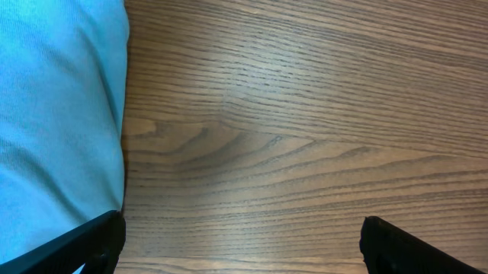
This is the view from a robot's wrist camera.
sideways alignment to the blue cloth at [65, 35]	11.2cm to the left
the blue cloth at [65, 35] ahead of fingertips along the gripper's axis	9.5cm
